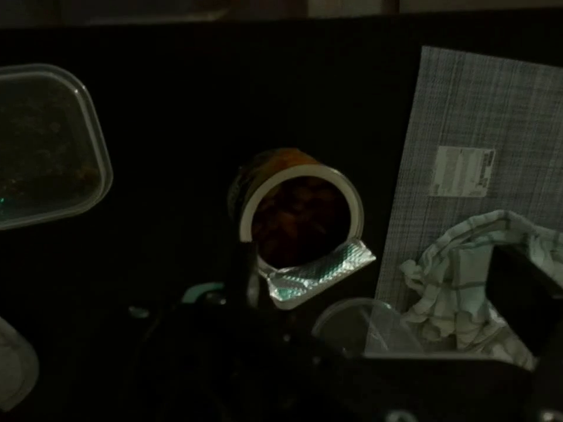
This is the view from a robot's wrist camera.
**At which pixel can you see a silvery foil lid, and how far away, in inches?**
(319, 272), 11 in

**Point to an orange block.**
no orange block in view

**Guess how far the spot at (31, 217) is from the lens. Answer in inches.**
10 in

